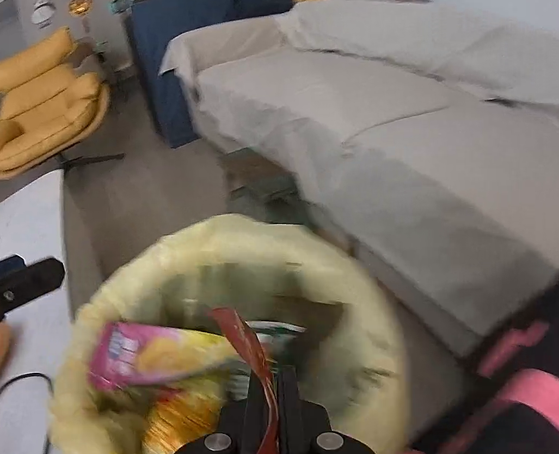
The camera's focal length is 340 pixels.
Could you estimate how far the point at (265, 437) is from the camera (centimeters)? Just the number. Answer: 7.2
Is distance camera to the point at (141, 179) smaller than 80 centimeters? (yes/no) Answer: no
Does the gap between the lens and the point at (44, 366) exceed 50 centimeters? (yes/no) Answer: no
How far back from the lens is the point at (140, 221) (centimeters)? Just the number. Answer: 128.3
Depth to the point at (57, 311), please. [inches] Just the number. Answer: 15.8
